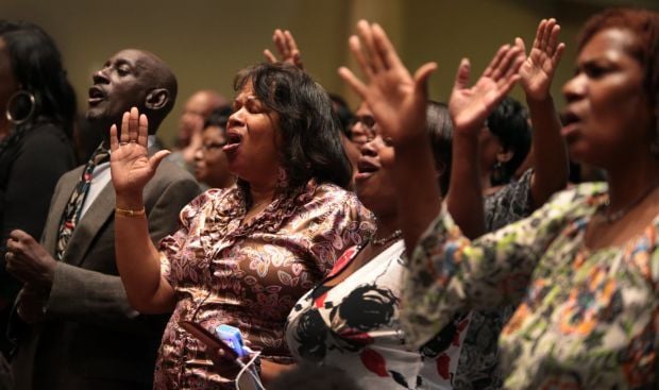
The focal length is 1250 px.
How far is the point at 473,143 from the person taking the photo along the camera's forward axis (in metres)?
2.27

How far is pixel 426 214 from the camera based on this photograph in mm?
2123

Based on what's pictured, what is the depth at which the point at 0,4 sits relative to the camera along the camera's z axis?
22.3ft

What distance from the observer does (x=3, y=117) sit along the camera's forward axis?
177 inches

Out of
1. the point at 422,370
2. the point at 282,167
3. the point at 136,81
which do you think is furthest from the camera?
the point at 136,81

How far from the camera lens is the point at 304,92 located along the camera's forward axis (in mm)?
3340

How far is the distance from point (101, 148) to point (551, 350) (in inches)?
93.7

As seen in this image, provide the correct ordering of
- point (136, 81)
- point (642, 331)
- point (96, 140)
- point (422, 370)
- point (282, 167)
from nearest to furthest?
point (642, 331)
point (422, 370)
point (282, 167)
point (136, 81)
point (96, 140)

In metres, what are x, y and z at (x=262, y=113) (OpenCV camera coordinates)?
(-0.18, -0.22, 3.32)

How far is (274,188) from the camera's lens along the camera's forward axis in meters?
3.32

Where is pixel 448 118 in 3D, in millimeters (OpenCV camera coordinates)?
(276, -178, 2916)

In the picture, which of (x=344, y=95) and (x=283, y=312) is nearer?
(x=283, y=312)

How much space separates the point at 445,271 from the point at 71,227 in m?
2.06

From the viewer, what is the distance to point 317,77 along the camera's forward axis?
7715 mm

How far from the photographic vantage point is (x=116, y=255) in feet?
11.1

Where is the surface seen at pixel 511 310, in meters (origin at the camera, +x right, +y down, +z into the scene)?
(0.47, 0.30, 3.21)

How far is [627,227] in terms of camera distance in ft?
6.42

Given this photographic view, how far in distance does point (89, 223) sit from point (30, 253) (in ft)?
0.67

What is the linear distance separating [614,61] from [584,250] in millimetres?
303

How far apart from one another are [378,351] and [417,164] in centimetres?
66

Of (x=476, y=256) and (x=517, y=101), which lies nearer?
(x=476, y=256)

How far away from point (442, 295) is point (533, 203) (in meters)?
0.82

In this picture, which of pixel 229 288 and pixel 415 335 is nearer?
pixel 415 335
